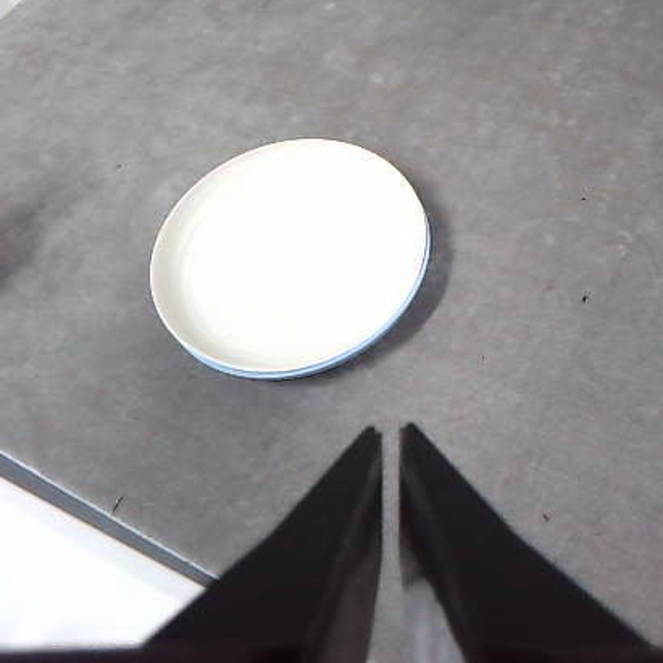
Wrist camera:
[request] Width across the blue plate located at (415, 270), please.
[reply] Approximately 20.1 centimeters.
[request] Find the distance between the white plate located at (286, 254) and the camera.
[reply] Approximately 54.6 centimeters.
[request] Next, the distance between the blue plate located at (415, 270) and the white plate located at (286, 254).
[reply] Approximately 10.6 centimeters.
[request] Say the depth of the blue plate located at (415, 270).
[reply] Approximately 50.2 centimeters.
